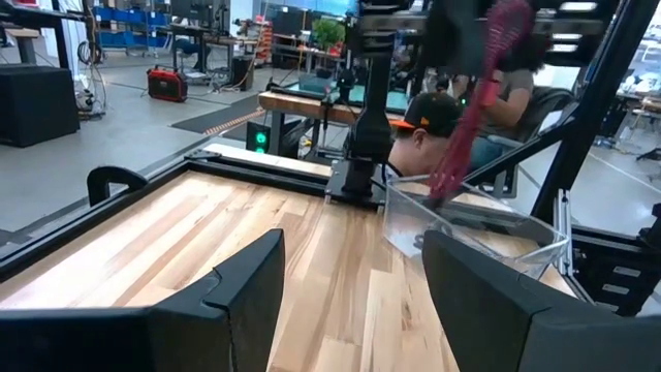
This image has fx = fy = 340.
Query: Pixel (640, 146) and pixel (144, 120): which is further from the camera?
Result: pixel (640, 146)
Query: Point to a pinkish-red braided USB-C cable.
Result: pinkish-red braided USB-C cable not found
Query: Where in the image can you see any bin?
Result: (516, 237)
Query: Is pixel (112, 119) at a shallower depth than pixel (413, 290)?
Result: no
